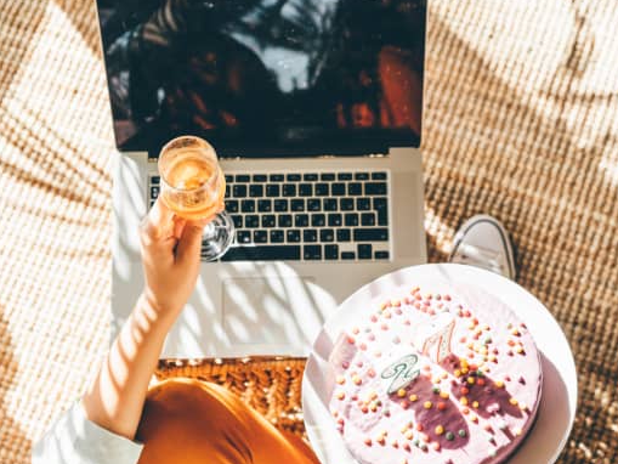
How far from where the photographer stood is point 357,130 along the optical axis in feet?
3.62

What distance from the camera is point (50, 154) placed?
1510mm

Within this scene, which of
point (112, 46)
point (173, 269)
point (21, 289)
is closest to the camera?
point (173, 269)

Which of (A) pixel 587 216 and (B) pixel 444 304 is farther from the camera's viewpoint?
(A) pixel 587 216

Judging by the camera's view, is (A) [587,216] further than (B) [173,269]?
Yes

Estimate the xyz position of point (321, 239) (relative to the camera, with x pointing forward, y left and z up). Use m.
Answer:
(1.14, -0.02, -0.01)

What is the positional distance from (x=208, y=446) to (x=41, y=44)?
101cm

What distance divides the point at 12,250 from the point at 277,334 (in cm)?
69

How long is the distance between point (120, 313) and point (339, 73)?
498 mm

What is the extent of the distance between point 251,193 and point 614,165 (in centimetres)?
79

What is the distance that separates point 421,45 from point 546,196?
0.59m

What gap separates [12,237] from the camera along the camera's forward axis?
1.47 metres

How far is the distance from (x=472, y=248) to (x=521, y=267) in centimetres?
12

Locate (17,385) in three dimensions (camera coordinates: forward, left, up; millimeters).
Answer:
(1407, 584, -308)

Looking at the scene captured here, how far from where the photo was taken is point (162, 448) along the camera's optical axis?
0.99m

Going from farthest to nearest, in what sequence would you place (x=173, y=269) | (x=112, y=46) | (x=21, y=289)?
(x=21, y=289)
(x=112, y=46)
(x=173, y=269)

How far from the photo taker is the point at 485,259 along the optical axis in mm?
1380

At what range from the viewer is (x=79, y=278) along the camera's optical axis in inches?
56.9

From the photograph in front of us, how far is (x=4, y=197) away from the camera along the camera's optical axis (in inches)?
58.8

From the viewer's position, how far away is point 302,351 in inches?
42.9

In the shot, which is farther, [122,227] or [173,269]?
[122,227]

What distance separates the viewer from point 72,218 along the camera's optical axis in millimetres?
1472

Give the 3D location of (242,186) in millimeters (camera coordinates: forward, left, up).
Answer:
(1150, 107, 73)
